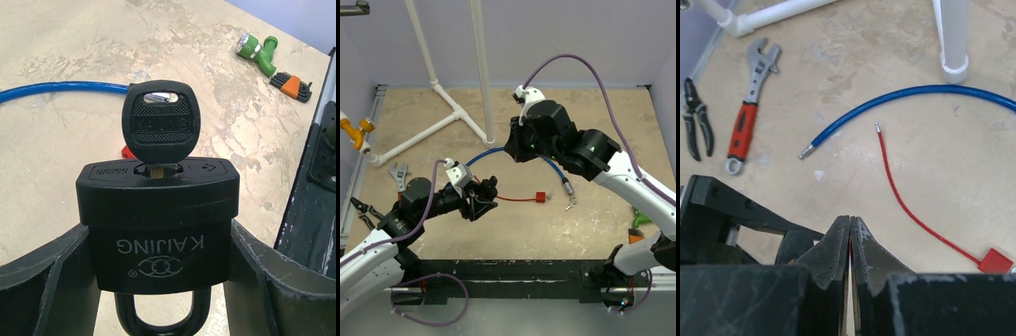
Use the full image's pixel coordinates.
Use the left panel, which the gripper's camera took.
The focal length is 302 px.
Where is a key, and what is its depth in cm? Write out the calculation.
Location: (161, 126)
Edges: (123, 129), (199, 129)
Size in the image = 199 - 123 = 76 px
Physical size: about 2.4 cm
Distance from the camera = focal length * physical size / size in the image = 302 * 2.4 / 76 = 9.5 cm
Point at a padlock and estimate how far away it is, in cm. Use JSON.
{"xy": [159, 232], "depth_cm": 10.2}
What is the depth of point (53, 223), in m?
0.318
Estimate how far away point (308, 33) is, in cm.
66.3
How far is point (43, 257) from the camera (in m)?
0.088
